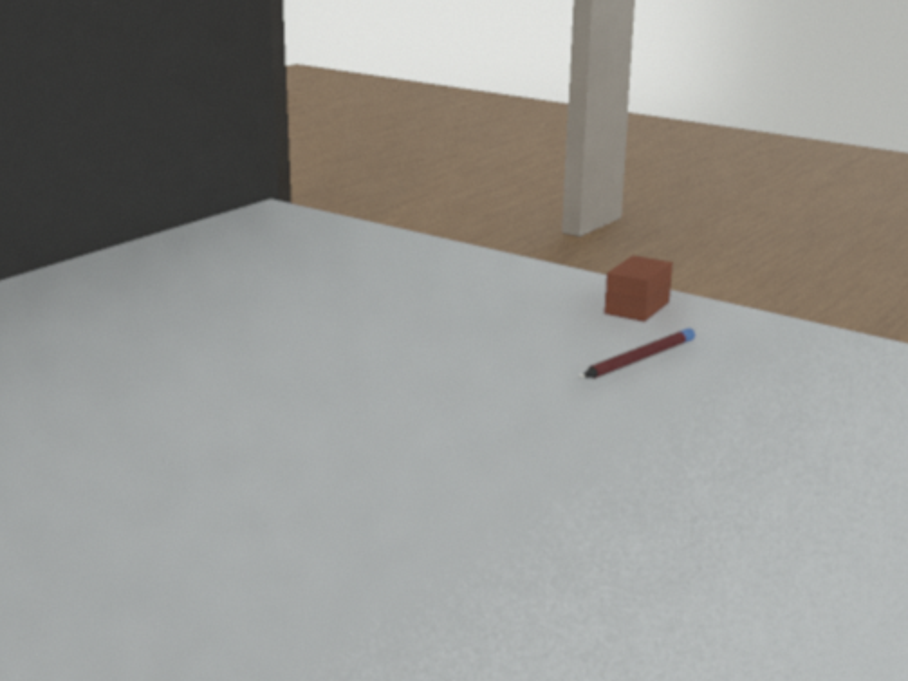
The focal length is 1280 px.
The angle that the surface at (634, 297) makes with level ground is 90 deg.
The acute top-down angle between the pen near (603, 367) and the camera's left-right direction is 43 deg.
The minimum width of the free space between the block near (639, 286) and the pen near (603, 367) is 44 millimetres.
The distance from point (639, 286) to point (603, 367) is 128 millimetres.
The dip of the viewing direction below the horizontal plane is 22 deg.
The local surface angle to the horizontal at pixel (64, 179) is 90 deg.
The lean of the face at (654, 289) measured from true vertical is 1 deg.
